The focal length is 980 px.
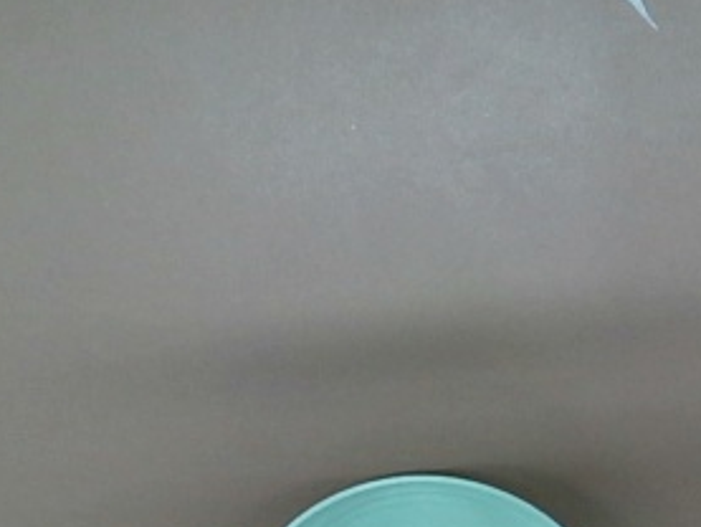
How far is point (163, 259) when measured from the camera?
49.7cm

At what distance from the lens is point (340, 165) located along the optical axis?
484mm

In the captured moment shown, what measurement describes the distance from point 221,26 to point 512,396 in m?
0.226

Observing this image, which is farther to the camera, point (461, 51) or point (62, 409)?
point (62, 409)

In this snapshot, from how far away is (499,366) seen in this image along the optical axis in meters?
0.482

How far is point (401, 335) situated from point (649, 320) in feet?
0.402

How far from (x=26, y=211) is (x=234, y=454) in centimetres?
15.7

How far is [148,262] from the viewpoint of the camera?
49.8 cm

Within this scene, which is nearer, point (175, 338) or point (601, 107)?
point (601, 107)

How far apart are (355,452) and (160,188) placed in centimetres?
16.1

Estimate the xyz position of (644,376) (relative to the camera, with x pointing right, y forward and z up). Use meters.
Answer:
(0.145, 0.473, -0.056)

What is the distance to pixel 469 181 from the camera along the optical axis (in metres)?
0.478

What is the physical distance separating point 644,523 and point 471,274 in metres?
0.154

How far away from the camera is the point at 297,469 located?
497mm

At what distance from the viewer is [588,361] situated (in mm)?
476

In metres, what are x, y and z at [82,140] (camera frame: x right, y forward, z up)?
(-0.129, 0.498, 0.058)

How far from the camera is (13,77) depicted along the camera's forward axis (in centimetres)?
49.9

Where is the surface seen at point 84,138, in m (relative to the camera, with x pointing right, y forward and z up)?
(-0.128, 0.497, 0.059)

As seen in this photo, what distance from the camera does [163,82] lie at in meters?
0.491

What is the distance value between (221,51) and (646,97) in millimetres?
203
